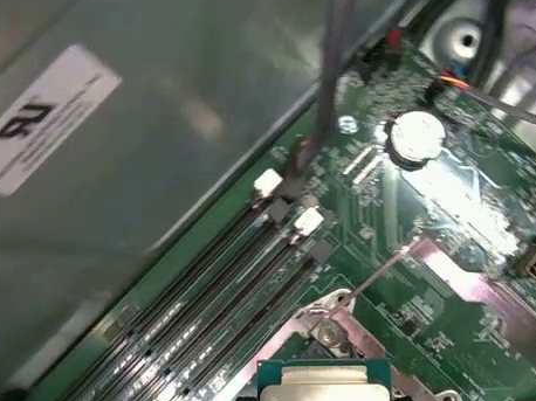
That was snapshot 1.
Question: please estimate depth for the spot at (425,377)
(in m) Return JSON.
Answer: {"value_m": 0.169}

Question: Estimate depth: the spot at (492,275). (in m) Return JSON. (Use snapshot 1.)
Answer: {"value_m": 0.171}

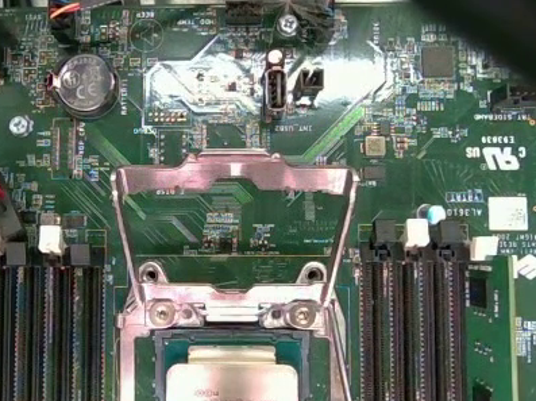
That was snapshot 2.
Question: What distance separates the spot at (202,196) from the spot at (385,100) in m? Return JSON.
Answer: {"value_m": 0.072}

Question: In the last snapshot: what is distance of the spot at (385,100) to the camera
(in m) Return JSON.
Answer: {"value_m": 0.192}

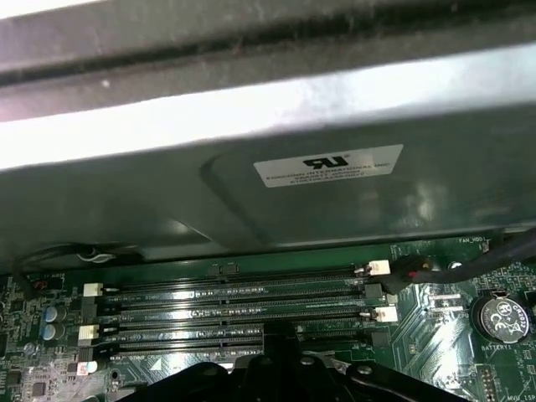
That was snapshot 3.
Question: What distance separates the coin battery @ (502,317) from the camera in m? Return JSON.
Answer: {"value_m": 0.150}

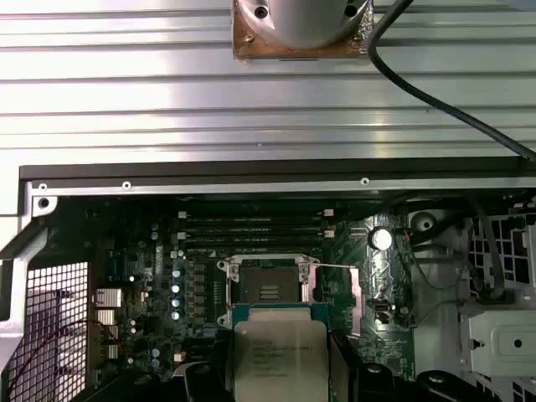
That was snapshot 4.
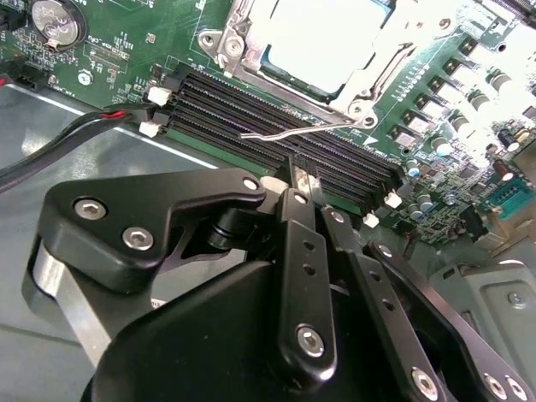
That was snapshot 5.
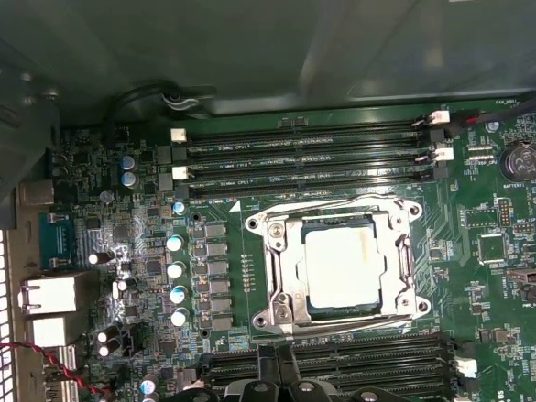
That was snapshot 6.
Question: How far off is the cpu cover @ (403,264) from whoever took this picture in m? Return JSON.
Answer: {"value_m": 0.205}

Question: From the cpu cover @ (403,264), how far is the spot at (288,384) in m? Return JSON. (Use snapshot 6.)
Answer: {"value_m": 0.116}

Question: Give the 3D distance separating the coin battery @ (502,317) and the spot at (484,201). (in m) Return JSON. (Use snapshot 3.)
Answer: {"value_m": 0.073}

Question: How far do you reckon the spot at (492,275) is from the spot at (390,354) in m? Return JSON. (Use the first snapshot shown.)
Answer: {"value_m": 0.050}

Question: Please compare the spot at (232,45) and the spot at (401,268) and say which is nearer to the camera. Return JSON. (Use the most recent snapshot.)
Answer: {"value": "spot at (232,45)"}

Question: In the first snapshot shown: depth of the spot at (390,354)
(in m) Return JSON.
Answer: {"value_m": 0.171}

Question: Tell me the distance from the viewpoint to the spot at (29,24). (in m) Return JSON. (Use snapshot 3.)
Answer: {"value_m": 0.036}

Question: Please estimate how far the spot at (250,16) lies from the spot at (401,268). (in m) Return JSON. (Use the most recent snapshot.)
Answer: {"value_m": 0.153}

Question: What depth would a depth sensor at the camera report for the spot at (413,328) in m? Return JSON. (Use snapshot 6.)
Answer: {"value_m": 0.209}

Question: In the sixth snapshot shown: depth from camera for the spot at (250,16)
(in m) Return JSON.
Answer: {"value_m": 0.120}

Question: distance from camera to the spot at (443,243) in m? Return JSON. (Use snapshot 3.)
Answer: {"value_m": 0.168}

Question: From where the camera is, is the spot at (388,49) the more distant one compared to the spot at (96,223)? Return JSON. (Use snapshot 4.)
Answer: {"value": true}

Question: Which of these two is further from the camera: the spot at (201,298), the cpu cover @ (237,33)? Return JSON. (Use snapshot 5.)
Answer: {"value": "cpu cover @ (237,33)"}

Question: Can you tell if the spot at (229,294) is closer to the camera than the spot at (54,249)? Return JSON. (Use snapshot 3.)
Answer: {"value": false}

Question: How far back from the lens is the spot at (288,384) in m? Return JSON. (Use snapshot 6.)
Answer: {"value_m": 0.115}

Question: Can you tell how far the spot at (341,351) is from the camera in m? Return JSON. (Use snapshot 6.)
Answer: {"value_m": 0.203}

